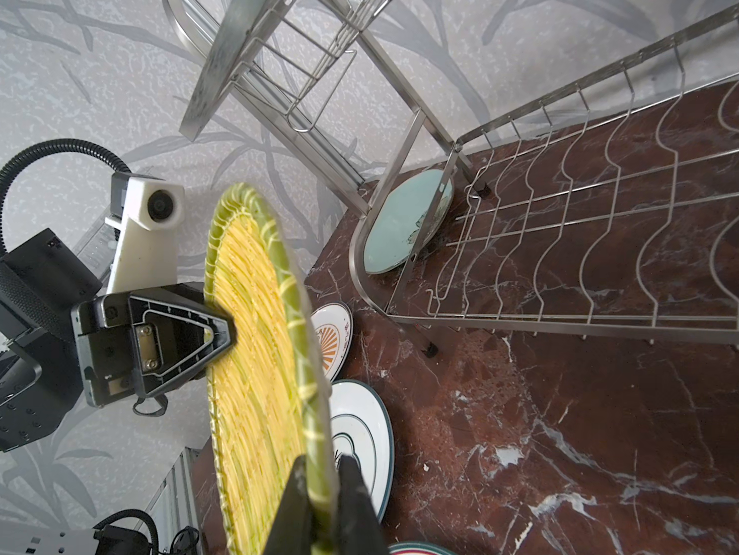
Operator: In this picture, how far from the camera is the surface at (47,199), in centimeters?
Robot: approx. 54.9 cm
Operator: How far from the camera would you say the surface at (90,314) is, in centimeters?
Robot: approx. 19.6 cm
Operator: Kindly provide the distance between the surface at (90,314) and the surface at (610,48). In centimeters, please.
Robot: approx. 55.3 cm
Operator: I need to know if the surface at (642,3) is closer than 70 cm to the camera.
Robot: yep
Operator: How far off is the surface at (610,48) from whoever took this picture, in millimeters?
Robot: approx. 415 mm
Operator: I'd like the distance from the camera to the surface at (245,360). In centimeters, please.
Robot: approx. 17.9 cm
